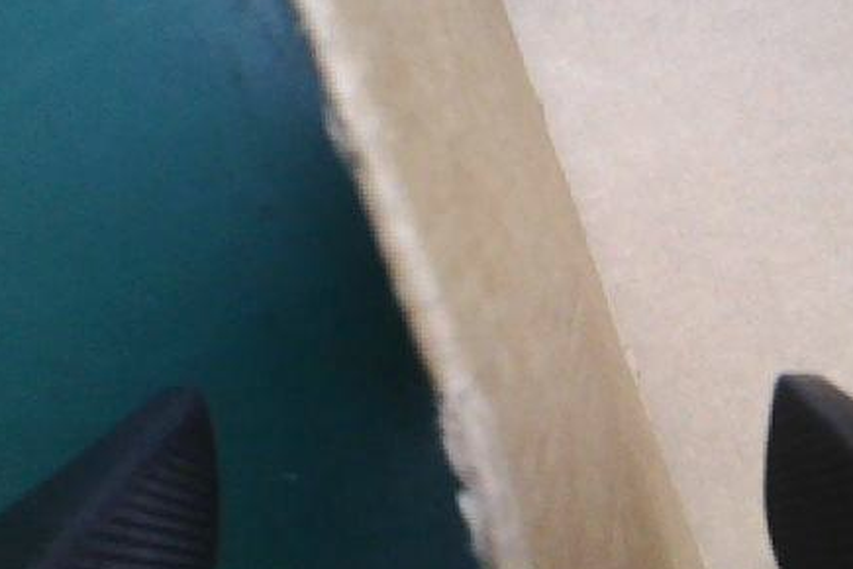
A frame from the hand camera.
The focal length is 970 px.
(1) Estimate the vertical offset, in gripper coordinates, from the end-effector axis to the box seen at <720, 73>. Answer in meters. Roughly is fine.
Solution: up 0.03 meters
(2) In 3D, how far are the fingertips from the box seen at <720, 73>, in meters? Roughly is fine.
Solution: 0.09 meters
